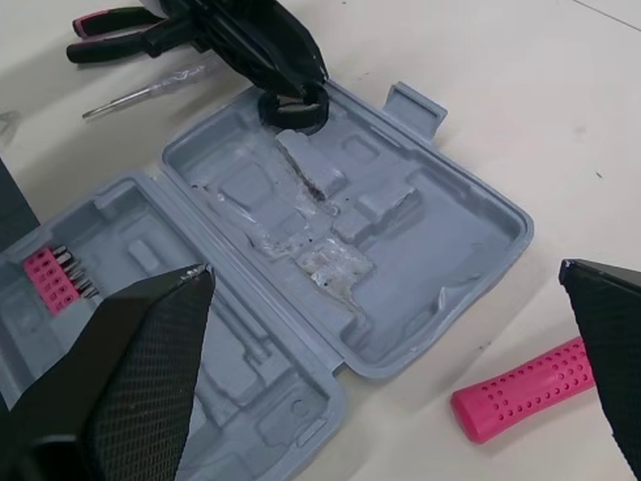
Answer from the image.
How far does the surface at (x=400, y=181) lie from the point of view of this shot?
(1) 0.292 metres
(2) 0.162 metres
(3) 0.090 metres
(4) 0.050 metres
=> (1) 0.292 metres
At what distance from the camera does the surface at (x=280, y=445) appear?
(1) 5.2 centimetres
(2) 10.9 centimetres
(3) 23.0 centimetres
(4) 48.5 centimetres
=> (3) 23.0 centimetres
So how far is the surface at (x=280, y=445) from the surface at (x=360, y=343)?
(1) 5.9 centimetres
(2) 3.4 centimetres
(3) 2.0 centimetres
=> (1) 5.9 centimetres
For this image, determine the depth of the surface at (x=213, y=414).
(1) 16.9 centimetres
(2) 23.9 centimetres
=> (2) 23.9 centimetres
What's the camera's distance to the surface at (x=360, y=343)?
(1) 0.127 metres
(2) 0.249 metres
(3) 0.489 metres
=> (2) 0.249 metres
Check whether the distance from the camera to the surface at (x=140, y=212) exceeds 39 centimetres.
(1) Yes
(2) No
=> (2) No
